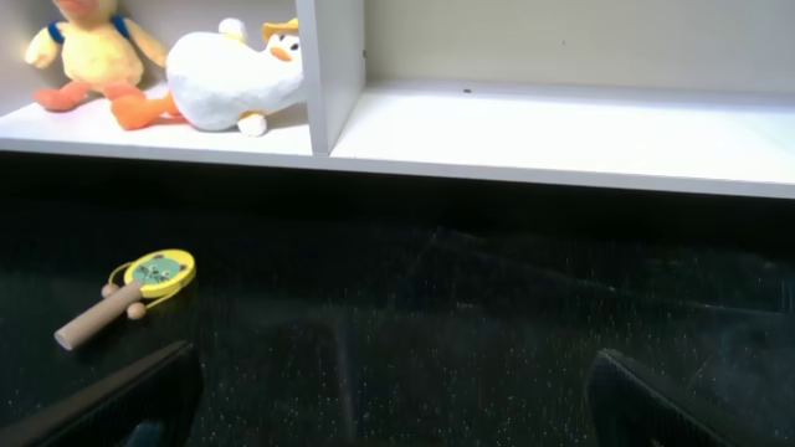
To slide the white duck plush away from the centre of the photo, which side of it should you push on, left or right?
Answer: right
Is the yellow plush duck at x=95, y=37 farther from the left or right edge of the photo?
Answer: right
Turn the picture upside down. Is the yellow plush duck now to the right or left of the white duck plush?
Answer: right
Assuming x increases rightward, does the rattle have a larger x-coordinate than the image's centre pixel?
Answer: no
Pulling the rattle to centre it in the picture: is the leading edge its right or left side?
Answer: right
